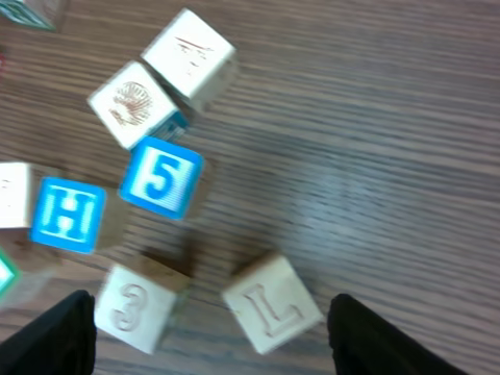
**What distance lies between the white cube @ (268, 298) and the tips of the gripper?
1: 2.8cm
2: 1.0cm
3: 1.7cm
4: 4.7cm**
4

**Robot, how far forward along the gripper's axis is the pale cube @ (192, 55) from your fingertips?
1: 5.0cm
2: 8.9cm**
2

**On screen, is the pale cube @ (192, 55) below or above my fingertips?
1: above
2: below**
1

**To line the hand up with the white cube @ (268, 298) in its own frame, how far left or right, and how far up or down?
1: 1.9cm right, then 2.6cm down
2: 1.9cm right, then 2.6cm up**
1

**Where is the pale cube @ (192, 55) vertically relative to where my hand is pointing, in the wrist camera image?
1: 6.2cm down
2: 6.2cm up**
2

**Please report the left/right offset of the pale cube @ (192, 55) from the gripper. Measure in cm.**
1.3cm left

